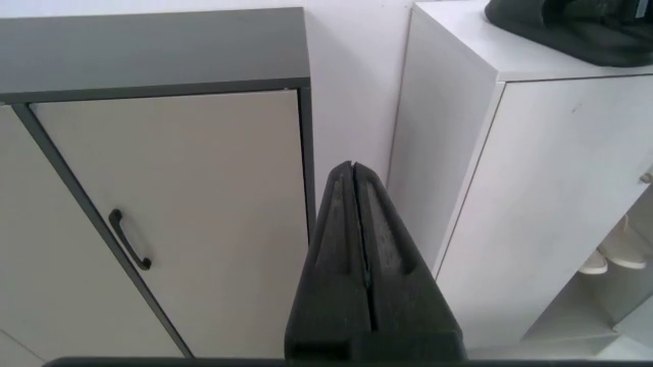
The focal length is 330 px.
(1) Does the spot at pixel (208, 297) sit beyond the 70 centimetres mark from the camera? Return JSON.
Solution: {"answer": false}
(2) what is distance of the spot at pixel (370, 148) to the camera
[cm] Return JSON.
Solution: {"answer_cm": 64.1}
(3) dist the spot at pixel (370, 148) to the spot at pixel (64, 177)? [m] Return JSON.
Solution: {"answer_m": 0.468}
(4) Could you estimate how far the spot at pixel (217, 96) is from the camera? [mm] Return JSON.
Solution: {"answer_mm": 270}
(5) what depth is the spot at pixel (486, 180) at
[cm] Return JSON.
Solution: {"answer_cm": 34.9}
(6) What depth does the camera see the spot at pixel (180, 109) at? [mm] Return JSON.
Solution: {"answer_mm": 277}
